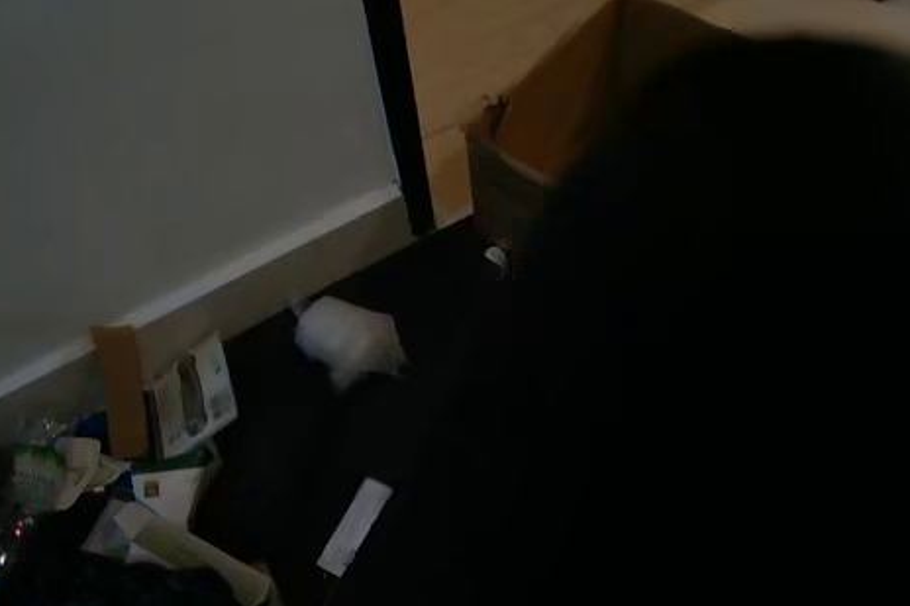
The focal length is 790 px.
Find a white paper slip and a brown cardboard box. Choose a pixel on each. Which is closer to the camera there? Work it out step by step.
White paper slip: at (334, 552), depth ≈ 71.2 cm
Brown cardboard box: at (548, 120), depth ≈ 91.5 cm
Depths: 71.2 < 91.5
Closer to the camera: white paper slip
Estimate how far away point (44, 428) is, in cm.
78.2
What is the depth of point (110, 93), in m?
0.59
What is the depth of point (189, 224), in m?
0.73
